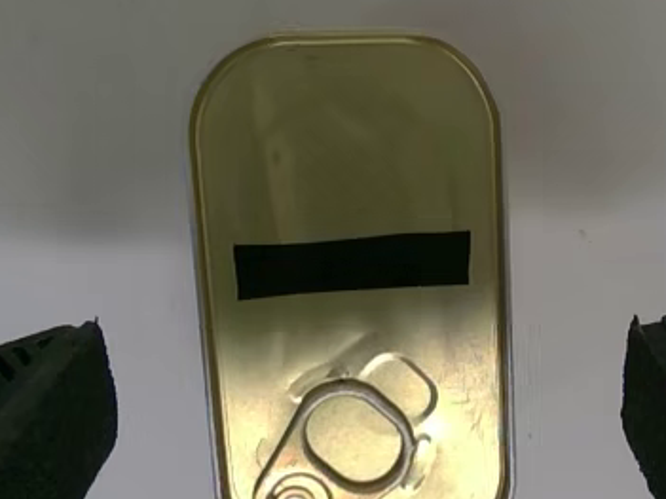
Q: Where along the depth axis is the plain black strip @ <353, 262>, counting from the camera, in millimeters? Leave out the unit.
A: 138
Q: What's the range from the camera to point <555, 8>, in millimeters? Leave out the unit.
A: 179
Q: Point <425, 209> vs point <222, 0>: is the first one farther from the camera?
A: No
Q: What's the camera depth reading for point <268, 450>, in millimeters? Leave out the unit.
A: 142
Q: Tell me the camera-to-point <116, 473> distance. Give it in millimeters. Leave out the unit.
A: 190
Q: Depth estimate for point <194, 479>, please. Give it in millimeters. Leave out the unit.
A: 190
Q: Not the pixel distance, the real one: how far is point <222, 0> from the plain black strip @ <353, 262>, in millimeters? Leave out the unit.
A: 79
